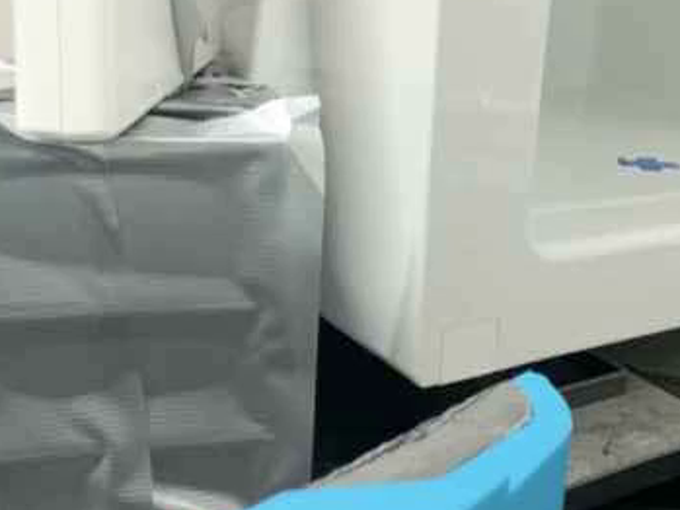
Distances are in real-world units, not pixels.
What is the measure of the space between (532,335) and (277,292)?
0.085 meters

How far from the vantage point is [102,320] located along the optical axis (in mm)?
215

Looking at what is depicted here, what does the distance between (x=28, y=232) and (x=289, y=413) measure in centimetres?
7.9

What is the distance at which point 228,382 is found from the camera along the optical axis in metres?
0.225

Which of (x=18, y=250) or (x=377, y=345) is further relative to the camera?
(x=377, y=345)

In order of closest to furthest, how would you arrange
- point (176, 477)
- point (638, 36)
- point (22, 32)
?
point (22, 32), point (176, 477), point (638, 36)

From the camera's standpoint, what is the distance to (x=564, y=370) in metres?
0.290

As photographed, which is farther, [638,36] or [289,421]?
[638,36]

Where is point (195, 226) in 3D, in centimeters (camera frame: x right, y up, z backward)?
(-3.4, 0.7, -20.9)

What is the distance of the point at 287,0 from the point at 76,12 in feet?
0.271

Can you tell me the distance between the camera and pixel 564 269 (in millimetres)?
252

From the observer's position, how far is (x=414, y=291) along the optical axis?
0.236 m

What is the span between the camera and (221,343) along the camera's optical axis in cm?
22.1

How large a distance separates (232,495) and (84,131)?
0.105 metres

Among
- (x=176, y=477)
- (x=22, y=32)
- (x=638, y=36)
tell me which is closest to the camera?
(x=22, y=32)

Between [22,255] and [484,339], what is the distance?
0.125 metres

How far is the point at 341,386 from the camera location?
0.281m

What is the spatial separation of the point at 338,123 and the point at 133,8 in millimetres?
66

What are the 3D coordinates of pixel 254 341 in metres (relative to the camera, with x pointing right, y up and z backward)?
(-0.022, -0.023, -0.223)

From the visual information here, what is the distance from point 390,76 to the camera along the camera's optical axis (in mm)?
224

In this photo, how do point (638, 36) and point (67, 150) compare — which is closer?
point (67, 150)

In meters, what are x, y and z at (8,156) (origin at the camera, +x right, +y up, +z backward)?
(-0.073, 0.022, -0.199)

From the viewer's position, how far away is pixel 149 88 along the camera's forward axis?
217 millimetres
